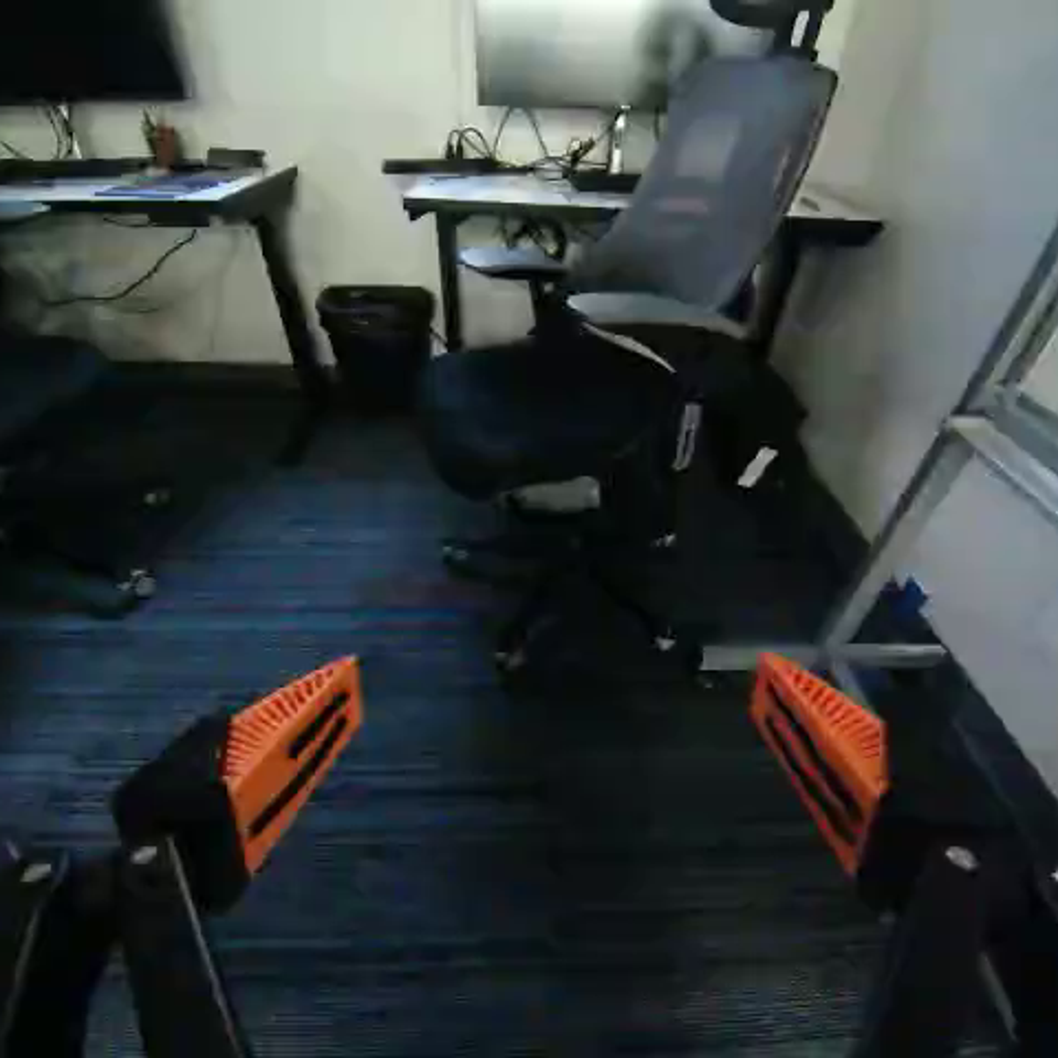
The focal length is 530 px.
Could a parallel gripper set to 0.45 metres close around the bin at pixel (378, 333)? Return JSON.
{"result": true}
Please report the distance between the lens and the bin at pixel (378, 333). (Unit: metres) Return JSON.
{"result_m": 1.74}
